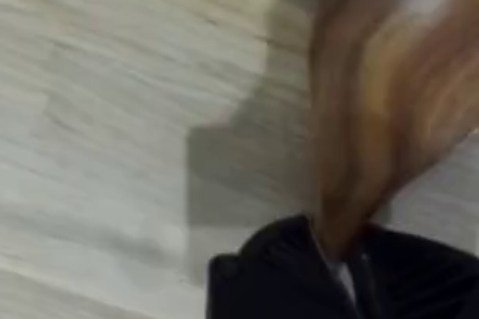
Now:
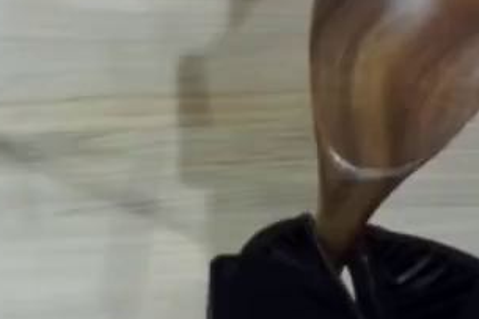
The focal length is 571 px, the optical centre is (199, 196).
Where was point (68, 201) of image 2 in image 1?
out of view
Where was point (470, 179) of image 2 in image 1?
out of view
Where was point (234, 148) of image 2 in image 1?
out of view
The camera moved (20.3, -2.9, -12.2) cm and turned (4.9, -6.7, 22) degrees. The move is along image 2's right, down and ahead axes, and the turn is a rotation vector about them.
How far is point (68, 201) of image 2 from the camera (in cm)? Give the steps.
Match in image 1: out of view, so can't triangulate
Depth ≈ 31.1 cm
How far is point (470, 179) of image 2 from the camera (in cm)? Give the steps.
Match in image 1: out of view, so can't triangulate
Depth ≈ 31.6 cm
